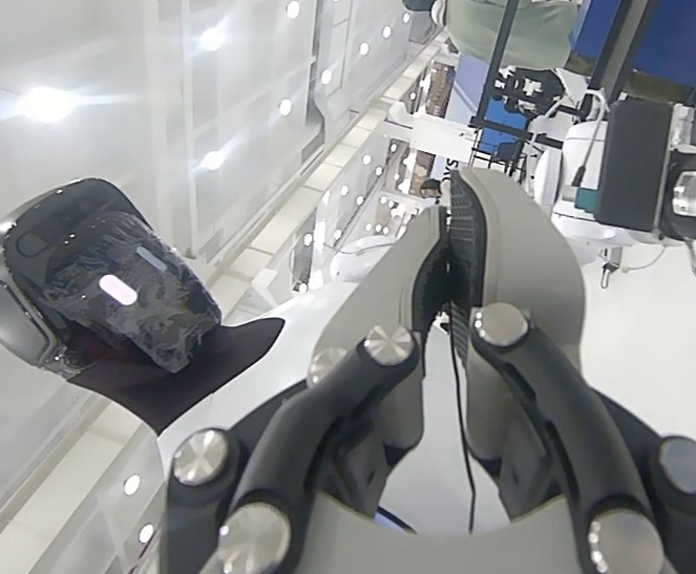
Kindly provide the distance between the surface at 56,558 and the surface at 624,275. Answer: Approximately 4551 mm
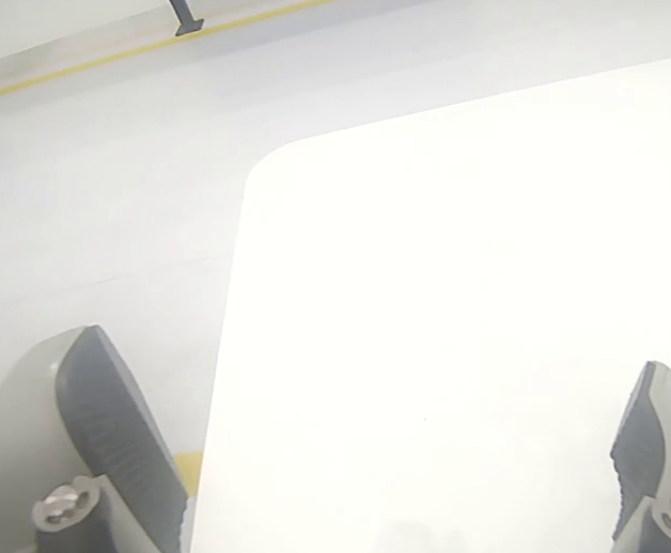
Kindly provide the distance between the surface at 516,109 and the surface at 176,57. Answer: Approximately 2748 mm
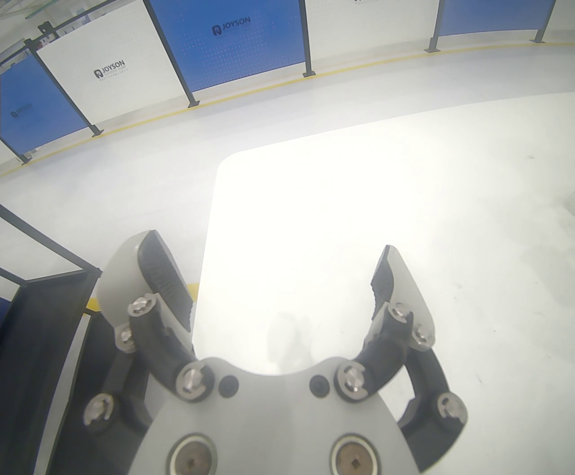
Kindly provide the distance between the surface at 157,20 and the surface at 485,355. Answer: Approximately 3230 mm
